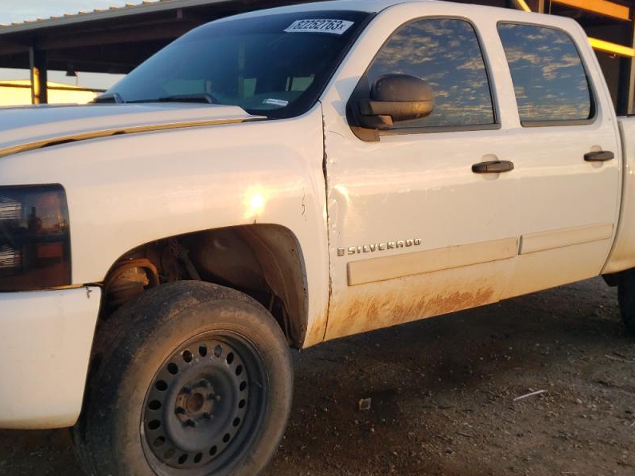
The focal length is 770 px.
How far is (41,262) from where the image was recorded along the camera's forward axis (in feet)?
7.65

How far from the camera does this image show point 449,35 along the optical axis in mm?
3826

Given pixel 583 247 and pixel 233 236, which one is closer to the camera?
pixel 233 236

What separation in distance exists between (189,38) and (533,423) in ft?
8.79

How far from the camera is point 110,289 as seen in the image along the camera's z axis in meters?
2.82

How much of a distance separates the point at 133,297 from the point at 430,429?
173cm

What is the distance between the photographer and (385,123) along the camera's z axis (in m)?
3.18

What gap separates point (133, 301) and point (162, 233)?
0.97 feet

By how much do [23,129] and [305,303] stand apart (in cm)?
125

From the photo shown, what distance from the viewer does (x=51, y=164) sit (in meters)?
2.38

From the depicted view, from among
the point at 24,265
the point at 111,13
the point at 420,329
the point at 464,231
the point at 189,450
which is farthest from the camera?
the point at 111,13

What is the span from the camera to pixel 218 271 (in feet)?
10.8

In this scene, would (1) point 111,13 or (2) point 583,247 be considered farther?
(1) point 111,13

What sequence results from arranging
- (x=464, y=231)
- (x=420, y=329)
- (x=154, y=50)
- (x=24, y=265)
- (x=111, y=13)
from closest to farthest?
(x=24, y=265)
(x=464, y=231)
(x=420, y=329)
(x=111, y=13)
(x=154, y=50)

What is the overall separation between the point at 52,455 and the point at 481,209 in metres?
2.27

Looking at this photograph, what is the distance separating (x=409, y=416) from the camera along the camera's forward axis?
3.95m

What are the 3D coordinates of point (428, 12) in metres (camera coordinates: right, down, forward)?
(0.51, -1.05, 3.71)

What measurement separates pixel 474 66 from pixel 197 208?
186 centimetres

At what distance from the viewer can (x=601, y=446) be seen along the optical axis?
365 cm

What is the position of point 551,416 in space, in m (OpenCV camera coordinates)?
(1.20, 0.92, 4.01)

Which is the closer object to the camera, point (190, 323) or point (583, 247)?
point (190, 323)

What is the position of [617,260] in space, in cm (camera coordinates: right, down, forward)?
(182, 14, 483)

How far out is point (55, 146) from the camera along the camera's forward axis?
8.02 feet
